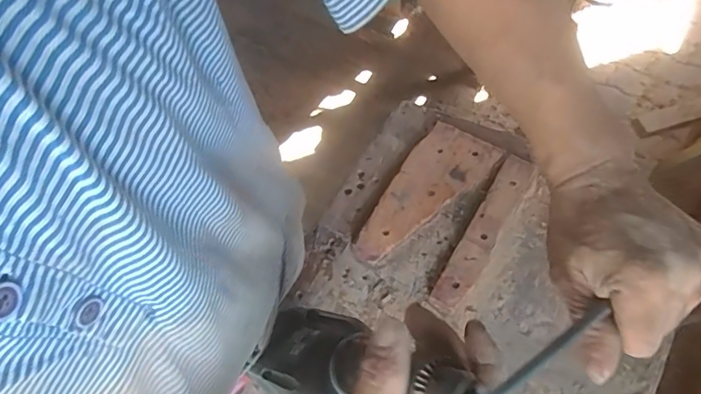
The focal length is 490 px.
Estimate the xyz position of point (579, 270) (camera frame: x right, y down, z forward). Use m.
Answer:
(0.140, 0.045, 0.303)

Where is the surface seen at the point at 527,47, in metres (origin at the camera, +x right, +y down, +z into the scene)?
(0.111, -0.094, 0.308)

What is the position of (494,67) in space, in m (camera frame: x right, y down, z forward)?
(0.096, -0.086, 0.329)

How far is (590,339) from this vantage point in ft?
0.965

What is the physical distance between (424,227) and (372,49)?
4.072 ft

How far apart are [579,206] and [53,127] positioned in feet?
0.936

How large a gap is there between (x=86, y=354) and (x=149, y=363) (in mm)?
53

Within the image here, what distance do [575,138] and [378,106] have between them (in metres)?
1.444

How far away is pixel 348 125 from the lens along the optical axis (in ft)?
5.570

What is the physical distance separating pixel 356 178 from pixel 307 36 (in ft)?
4.023

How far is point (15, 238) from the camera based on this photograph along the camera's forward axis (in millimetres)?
190

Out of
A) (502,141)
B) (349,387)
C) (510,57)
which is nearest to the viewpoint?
(510,57)

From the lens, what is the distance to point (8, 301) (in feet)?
0.626

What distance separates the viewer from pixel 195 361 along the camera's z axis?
1.070 feet

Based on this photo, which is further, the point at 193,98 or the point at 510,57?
the point at 510,57

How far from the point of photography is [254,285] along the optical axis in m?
0.382

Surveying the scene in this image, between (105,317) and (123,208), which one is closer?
(123,208)

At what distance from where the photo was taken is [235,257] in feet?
1.129

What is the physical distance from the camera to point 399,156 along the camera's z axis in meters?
0.753

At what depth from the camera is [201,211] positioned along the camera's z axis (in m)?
0.291

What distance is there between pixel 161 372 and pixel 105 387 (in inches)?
1.51

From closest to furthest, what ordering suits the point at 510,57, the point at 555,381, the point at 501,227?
the point at 510,57 < the point at 555,381 < the point at 501,227

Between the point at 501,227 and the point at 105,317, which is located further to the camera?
the point at 501,227
